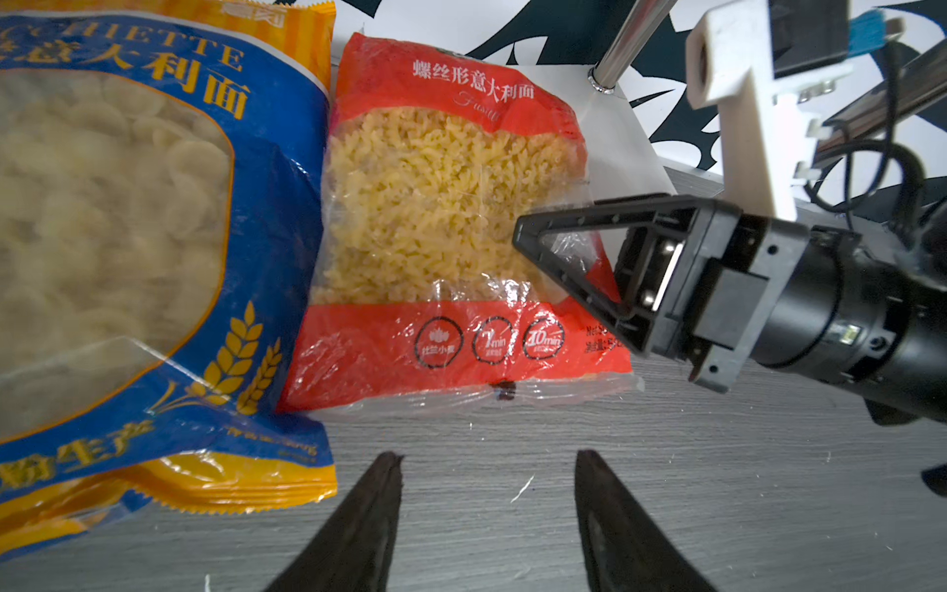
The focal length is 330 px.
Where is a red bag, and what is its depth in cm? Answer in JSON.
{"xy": [455, 146], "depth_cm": 17.8}
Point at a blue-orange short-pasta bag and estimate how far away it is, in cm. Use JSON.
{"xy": [165, 103], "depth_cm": 13.6}
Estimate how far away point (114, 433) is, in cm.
10.0
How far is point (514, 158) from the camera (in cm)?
19.0
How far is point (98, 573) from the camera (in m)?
0.165
